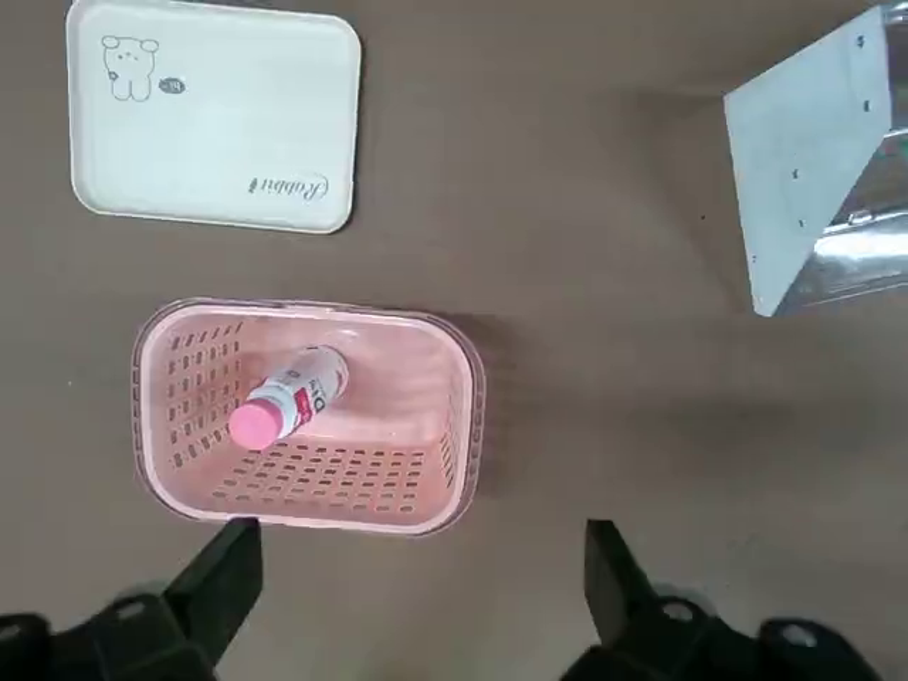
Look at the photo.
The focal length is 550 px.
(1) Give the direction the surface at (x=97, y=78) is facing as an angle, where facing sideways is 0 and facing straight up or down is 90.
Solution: 90°.
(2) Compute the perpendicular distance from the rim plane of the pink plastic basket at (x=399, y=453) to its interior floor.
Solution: 173 millimetres.
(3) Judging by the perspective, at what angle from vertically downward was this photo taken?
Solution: 9°.
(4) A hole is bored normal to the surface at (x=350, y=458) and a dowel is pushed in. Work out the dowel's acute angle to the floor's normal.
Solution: 82°.
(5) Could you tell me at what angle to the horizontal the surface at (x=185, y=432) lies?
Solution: 84°.
